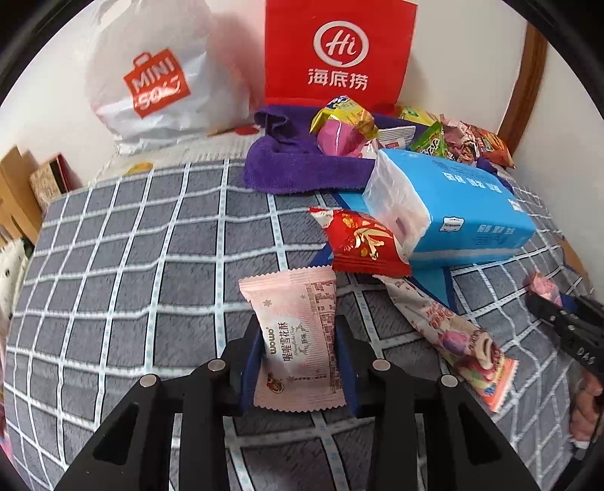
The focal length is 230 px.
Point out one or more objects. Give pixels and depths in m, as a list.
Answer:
- pale packet (298,340): 0.101 m

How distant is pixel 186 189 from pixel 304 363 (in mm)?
188

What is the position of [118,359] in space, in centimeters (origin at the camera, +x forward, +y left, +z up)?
(9.9, 10.8, -5.9)

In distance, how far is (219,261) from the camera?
15.1cm

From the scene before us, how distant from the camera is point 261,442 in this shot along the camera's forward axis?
0.081 meters

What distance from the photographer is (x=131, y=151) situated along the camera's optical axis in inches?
10.75

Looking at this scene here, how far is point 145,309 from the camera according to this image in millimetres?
123

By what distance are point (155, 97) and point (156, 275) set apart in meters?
0.274

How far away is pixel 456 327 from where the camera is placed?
4.23 inches

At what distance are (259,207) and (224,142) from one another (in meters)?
0.172

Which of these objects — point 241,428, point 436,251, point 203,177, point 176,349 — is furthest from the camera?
point 203,177

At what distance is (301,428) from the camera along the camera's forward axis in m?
0.087

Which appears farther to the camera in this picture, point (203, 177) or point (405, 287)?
point (203, 177)

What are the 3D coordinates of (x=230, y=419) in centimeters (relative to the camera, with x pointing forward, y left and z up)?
(8.6, 3.2, -7.3)

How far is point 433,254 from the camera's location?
0.139 meters

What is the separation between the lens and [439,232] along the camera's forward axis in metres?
0.121

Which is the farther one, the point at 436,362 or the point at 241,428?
the point at 436,362

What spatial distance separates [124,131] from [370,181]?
1.198ft
